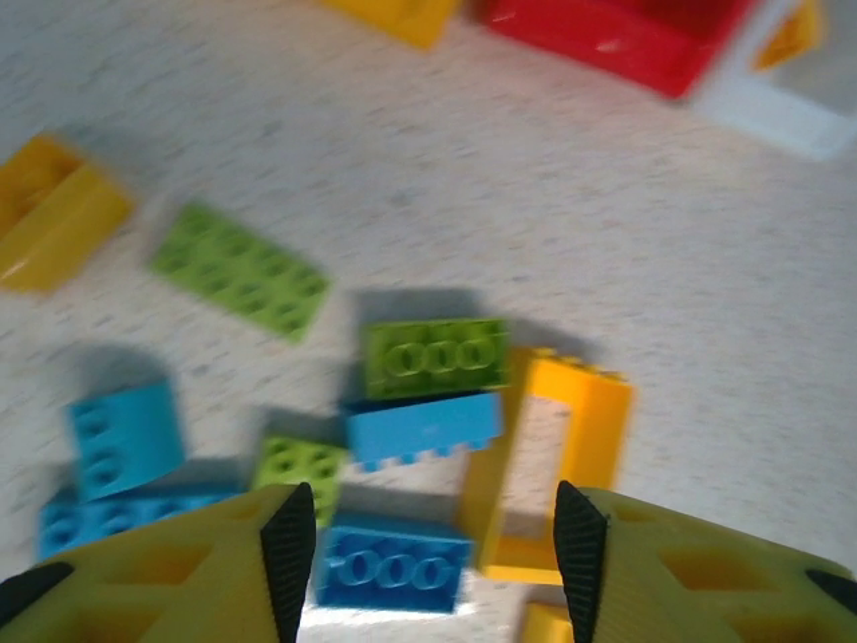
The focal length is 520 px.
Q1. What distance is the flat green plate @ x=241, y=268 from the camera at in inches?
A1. 8.0 in

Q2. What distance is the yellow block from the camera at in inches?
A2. 6.3 in

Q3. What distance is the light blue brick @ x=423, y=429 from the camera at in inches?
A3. 8.2 in

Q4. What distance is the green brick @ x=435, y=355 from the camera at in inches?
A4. 8.8 in

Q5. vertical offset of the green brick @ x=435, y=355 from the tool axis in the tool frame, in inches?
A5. Down 1.7 in

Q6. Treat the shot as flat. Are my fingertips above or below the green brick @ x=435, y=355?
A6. Below

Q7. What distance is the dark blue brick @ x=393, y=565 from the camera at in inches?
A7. 8.4 in

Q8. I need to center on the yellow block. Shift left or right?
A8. Left

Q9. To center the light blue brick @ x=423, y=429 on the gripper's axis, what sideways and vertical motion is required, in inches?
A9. Left 0.2 in, down 2.4 in

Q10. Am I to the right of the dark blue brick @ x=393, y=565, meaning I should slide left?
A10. Yep

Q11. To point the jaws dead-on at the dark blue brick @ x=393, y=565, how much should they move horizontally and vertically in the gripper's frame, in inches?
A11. Left 0.7 in, down 4.5 in

